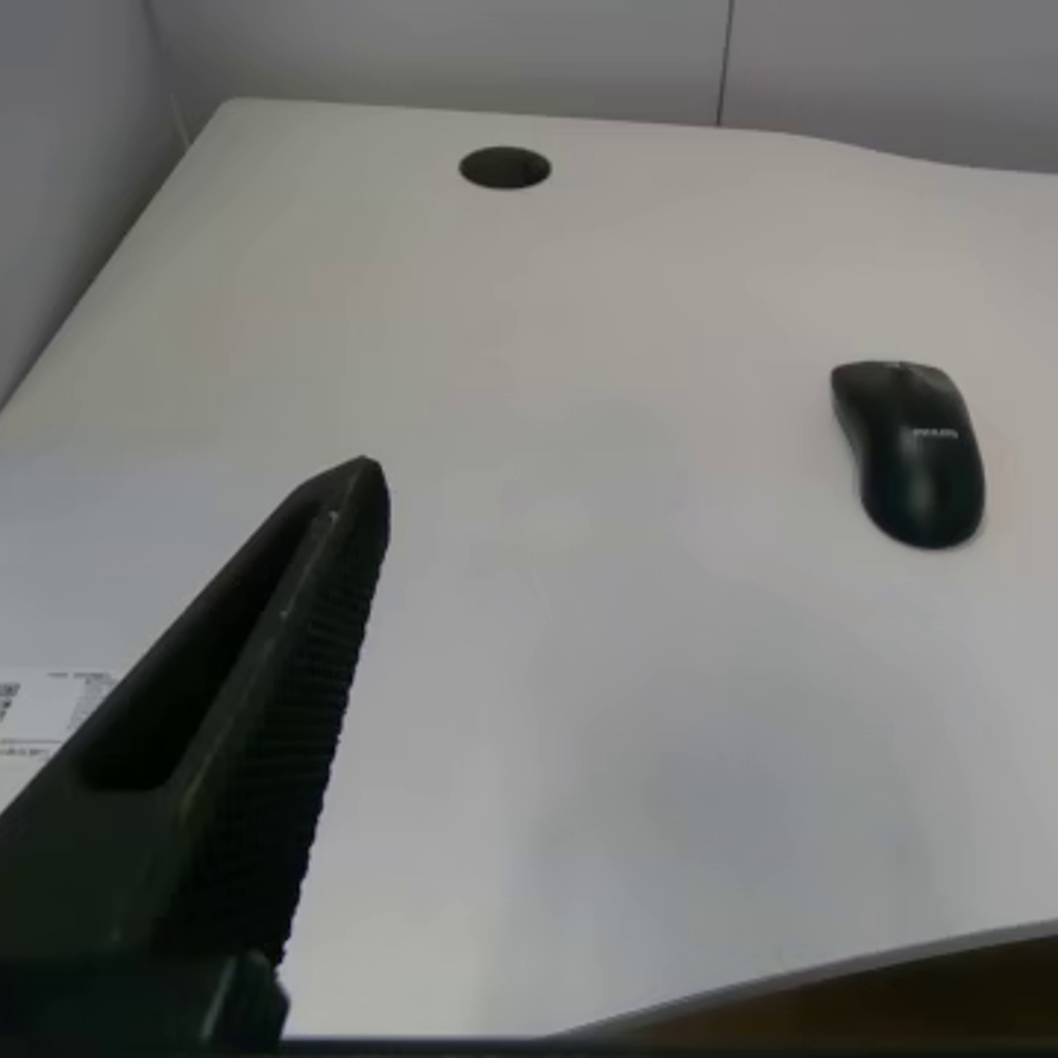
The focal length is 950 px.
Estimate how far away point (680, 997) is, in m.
0.28
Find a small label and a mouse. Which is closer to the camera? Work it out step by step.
Small label: pixel (10, 709), depth ~ 32.2 cm
Mouse: pixel (912, 445), depth ~ 41.1 cm
Compare the depths: 32.2 < 41.1
Answer: small label
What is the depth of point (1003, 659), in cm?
37.2
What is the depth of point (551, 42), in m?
0.68
